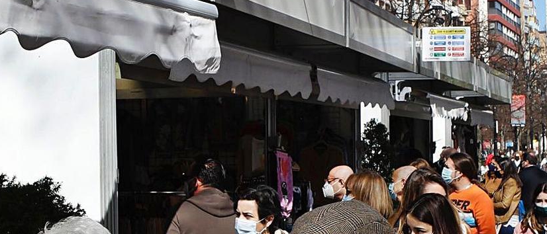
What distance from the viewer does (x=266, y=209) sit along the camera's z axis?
5.96 m

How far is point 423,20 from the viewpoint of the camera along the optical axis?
32116 mm

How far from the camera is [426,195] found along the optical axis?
18.0 ft

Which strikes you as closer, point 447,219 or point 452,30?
point 447,219

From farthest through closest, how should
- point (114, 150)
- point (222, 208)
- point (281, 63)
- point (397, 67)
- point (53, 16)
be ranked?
point (397, 67) → point (281, 63) → point (114, 150) → point (222, 208) → point (53, 16)

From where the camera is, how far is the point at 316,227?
2.98m

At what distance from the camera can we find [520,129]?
65621 millimetres

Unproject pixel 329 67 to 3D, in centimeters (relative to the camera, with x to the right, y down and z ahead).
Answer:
(75, -67, 1471)

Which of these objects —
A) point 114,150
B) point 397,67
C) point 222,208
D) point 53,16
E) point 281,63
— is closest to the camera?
point 53,16

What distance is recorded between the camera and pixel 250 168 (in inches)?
495

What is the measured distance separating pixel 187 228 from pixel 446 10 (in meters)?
26.5

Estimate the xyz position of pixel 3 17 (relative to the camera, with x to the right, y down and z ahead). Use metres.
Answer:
(-1.09, -0.40, 4.50)

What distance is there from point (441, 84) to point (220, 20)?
1206 cm

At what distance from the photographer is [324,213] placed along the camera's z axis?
306 centimetres

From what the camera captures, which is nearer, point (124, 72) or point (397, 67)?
point (124, 72)

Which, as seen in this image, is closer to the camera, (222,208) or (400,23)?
(222,208)

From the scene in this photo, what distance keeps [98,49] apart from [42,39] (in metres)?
0.39

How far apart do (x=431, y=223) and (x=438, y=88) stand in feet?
62.8

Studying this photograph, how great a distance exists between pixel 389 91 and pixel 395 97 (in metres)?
5.52

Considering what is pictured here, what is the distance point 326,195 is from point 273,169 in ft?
11.0

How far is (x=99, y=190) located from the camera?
796cm

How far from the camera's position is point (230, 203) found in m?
6.96

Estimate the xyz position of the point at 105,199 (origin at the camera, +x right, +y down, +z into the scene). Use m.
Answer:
(-1.21, 0.60, 8.02)
